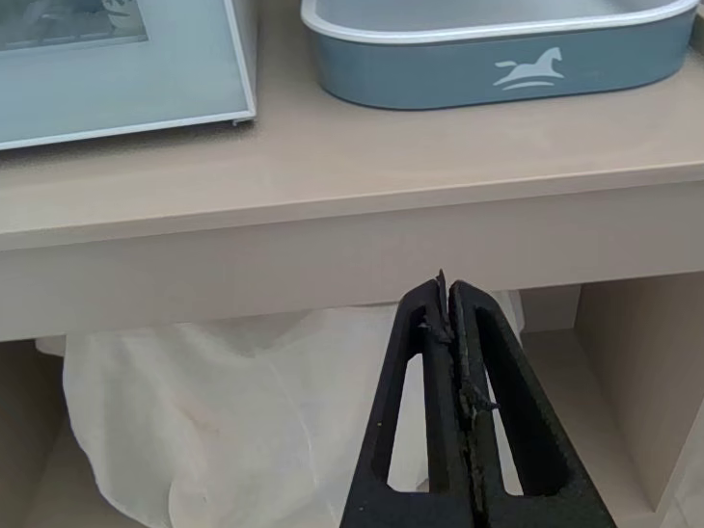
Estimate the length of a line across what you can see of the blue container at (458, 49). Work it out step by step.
Actual size ≈ 30.6 cm
Edges: (314, 49), (687, 49)
Apparent size = 687 − 314 = 373 px
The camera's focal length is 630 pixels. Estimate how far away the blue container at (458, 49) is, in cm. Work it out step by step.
Depth = focal length × actual size / apparent size = 630 × 30.6 / 373 = 51.7 cm
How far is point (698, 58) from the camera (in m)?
0.55
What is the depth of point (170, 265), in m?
0.45
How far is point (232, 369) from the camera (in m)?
0.66
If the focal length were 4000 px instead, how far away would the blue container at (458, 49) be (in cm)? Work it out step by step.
Depth = focal length × actual size / apparent size = 4000 × 30.6 / 373 = 328.2 cm
